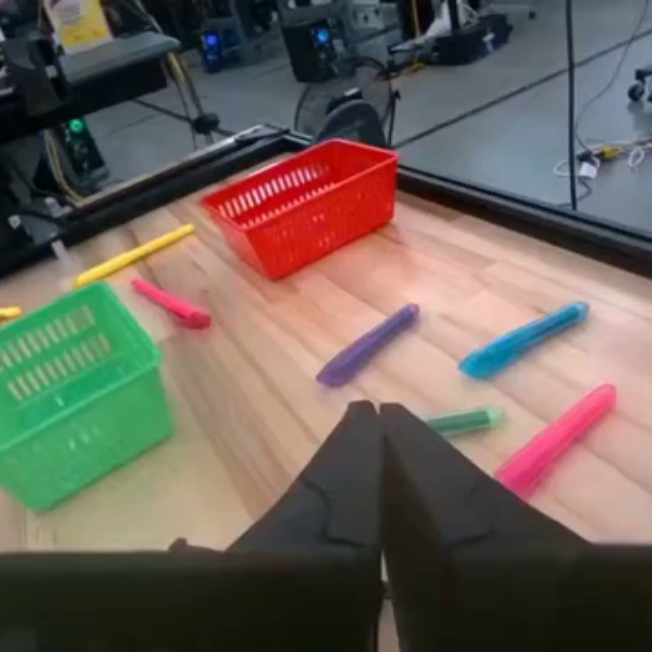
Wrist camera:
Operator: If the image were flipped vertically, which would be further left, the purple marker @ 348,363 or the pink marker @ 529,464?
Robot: the purple marker
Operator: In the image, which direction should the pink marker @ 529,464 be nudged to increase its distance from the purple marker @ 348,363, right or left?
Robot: right
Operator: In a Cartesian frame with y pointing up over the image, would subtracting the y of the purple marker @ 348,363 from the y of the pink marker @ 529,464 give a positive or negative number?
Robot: negative
